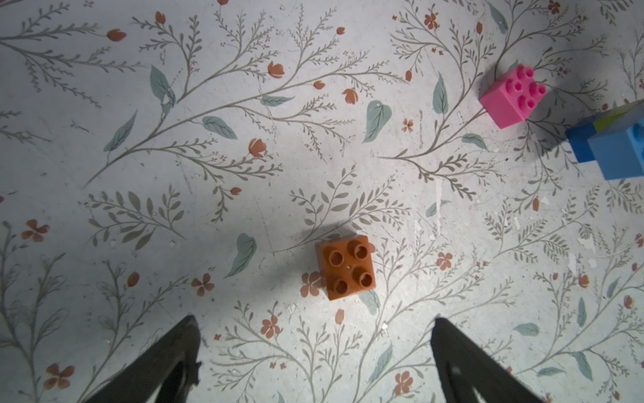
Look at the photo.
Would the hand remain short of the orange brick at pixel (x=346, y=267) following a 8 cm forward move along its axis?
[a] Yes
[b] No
b
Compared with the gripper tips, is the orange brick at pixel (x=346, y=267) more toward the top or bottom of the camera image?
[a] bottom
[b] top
b
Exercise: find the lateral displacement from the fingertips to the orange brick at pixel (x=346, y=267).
right: 1.5 cm
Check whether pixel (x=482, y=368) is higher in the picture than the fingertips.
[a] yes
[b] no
b
